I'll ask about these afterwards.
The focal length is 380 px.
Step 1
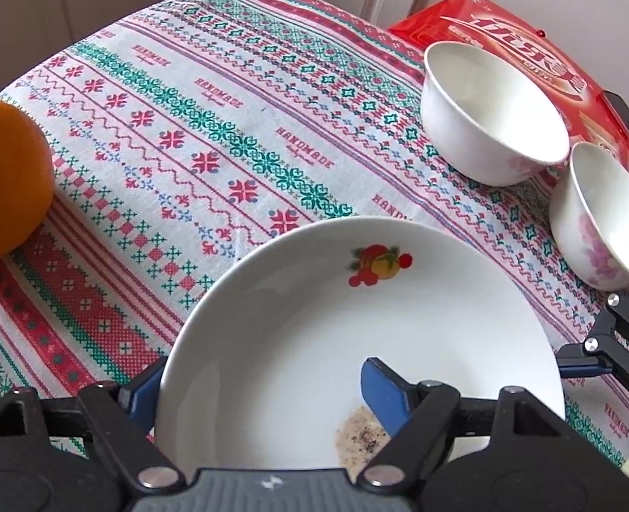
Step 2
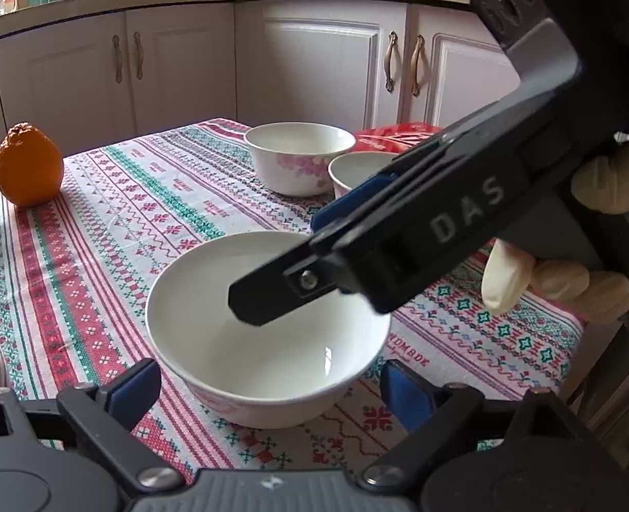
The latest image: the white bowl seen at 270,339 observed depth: 19.6 cm
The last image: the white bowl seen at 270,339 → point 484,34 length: 75.6 cm
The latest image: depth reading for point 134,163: 44.6 cm
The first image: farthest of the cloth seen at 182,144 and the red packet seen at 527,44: the red packet
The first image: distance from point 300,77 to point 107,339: 21.1 cm
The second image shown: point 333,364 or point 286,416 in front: point 286,416
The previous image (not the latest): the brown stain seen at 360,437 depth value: 15.5 cm
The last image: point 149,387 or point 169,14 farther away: point 169,14
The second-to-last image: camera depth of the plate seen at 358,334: 17.3 cm
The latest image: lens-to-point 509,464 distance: 5.6 cm
